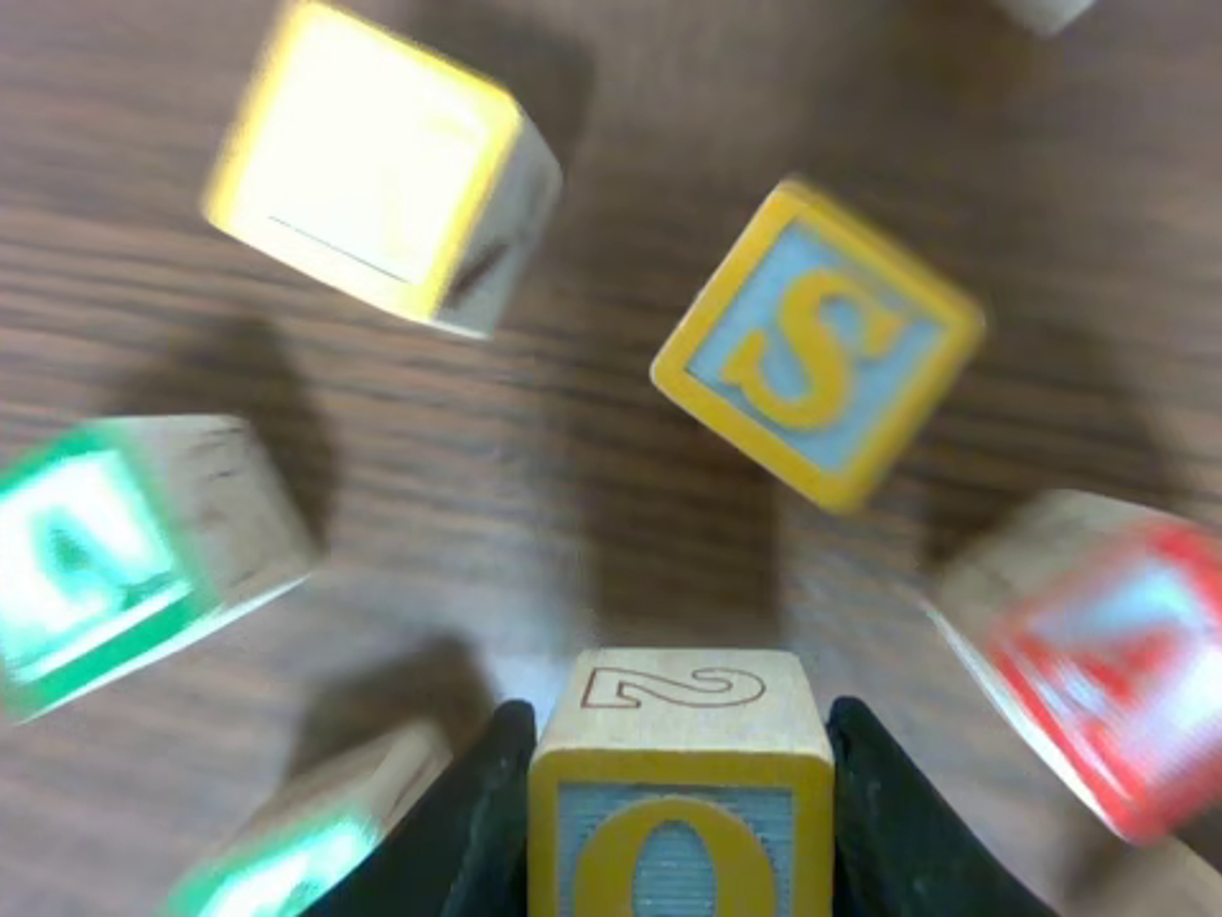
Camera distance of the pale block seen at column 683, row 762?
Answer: 8.1cm or so.
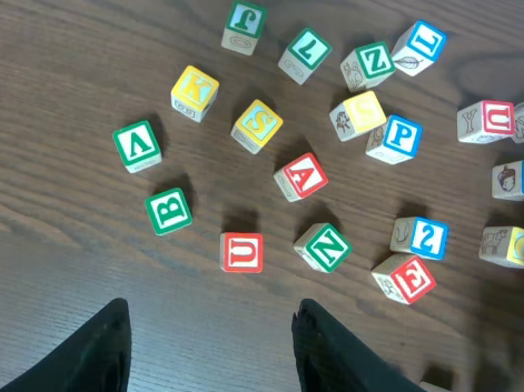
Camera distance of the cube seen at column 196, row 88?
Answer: 29.4cm or so.
